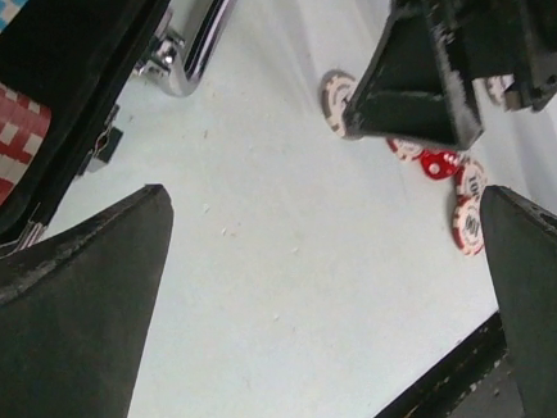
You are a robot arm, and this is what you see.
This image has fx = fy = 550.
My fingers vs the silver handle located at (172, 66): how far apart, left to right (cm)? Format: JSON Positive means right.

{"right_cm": -5.8}

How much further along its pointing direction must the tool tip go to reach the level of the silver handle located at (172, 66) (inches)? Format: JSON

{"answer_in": 2.9}

